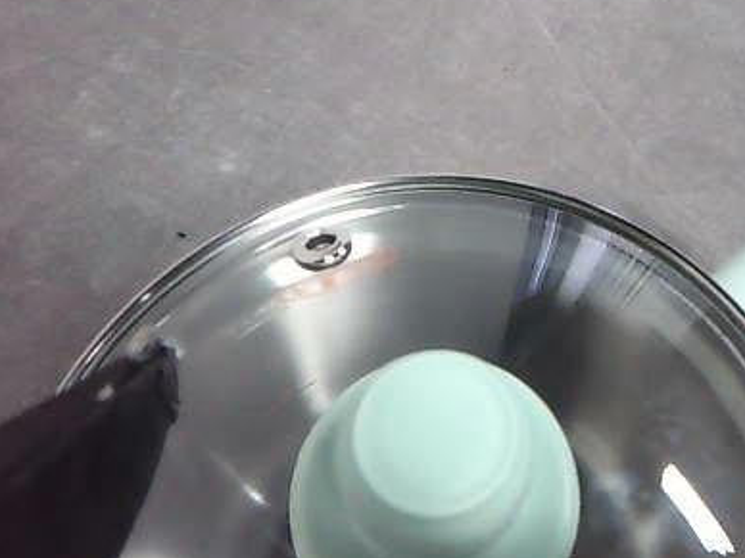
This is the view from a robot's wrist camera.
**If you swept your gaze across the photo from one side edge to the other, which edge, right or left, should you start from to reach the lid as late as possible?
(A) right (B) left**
B

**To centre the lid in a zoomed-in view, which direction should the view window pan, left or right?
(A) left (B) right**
B

